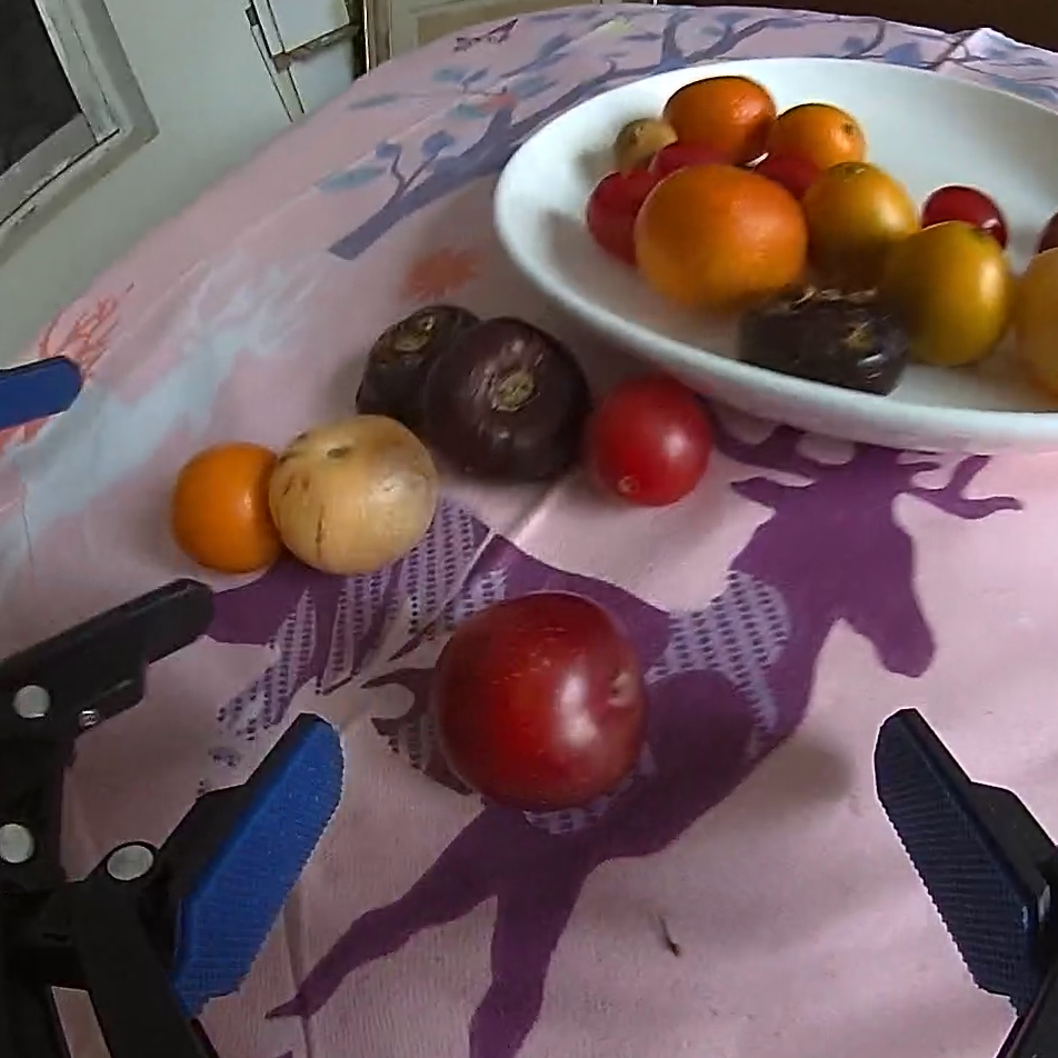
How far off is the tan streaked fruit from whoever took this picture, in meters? 0.140 m
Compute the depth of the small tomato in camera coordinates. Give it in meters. 0.144 m
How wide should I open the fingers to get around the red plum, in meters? 0.037 m
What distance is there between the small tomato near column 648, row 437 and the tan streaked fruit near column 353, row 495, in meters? 0.064 m
